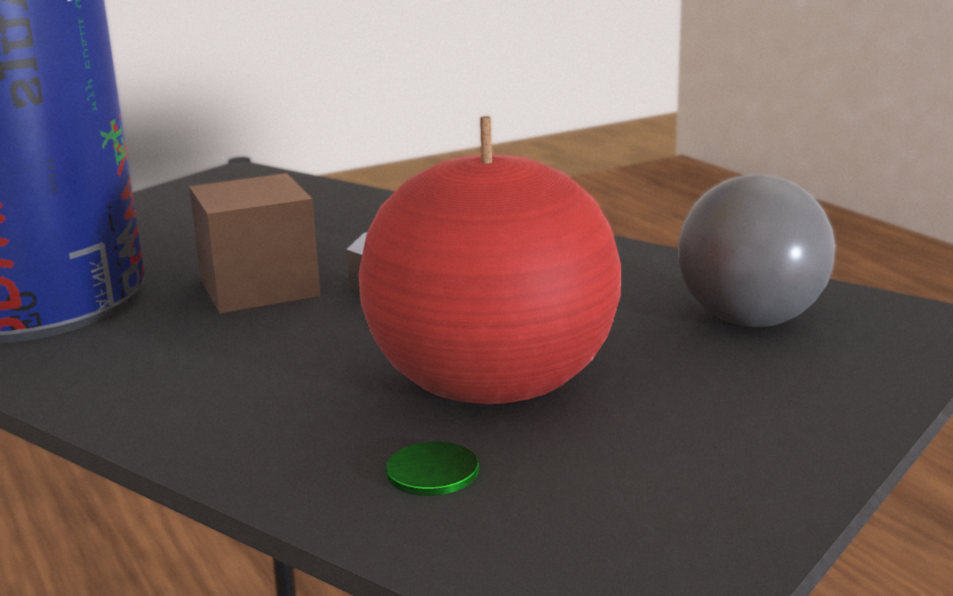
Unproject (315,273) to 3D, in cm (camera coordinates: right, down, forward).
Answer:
(-4.6, -0.7, 33.8)

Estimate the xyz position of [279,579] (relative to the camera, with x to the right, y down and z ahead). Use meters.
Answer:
(-0.093, 0.133, 0.557)

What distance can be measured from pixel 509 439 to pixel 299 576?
0.415m

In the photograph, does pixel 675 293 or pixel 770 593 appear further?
pixel 675 293

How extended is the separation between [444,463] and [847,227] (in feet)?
3.227

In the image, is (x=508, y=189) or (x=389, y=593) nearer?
(x=389, y=593)

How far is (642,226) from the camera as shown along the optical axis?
3.852 ft

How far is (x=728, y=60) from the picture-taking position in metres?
1.312

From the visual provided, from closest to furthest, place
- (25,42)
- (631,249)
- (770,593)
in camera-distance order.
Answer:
(770,593), (25,42), (631,249)

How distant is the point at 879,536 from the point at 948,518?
48mm

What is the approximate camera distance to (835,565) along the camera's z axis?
636mm

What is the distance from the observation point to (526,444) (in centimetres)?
25.6

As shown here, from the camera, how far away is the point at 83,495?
0.727 meters

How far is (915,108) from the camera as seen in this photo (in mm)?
1103

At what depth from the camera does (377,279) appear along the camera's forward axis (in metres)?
0.255

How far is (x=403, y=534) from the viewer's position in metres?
0.225

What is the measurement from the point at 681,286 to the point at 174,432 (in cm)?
15.1
